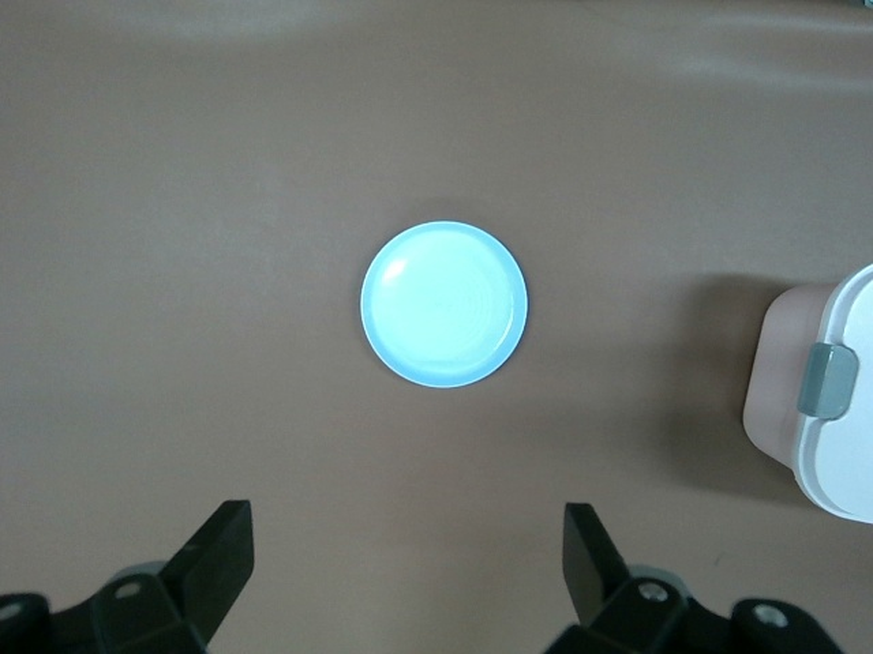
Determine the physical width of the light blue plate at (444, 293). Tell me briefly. The estimated width of the light blue plate at (444, 293) is 18.5 centimeters.
